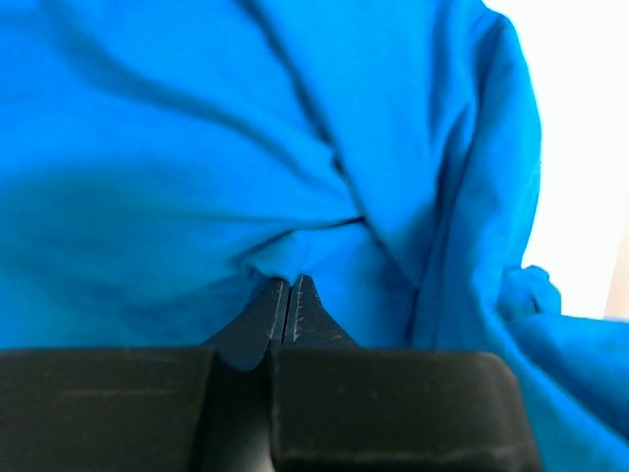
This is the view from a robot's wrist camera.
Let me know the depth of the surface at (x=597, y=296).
37.9cm.

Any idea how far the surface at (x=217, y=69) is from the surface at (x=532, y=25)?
19.2cm.

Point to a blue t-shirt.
(x=198, y=147)

